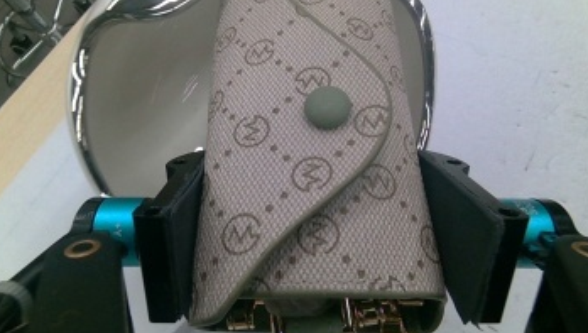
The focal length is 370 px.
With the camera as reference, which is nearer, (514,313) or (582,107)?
(514,313)

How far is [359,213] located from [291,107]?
0.027 meters

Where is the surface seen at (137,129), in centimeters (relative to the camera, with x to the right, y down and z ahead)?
(-5.5, -1.3, 12.8)

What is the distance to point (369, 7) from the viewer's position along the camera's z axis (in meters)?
0.101

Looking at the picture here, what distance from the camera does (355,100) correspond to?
78 mm

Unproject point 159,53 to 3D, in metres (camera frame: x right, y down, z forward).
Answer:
(-0.049, -0.041, 0.133)

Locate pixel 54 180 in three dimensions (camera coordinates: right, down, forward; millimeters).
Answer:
(-149, 8, 222)

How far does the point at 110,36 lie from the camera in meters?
0.113

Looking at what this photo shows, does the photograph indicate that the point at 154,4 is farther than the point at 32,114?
No

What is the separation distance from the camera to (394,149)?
0.081m

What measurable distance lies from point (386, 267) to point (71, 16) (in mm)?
1307

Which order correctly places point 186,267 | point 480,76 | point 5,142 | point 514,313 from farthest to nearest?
1. point 5,142
2. point 480,76
3. point 514,313
4. point 186,267

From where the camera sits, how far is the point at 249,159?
76 mm

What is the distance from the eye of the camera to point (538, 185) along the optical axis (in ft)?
0.634

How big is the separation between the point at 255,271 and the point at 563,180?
0.193 metres

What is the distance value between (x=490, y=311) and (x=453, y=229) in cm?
1.7

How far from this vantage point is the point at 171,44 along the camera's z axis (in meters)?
0.136

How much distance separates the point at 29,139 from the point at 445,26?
11.19 inches

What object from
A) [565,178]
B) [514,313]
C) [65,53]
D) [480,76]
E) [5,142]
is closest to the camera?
[514,313]

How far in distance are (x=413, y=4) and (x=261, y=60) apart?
0.261ft

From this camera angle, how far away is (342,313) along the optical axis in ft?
0.239

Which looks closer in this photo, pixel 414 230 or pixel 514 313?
pixel 414 230

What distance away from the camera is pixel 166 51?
0.443ft
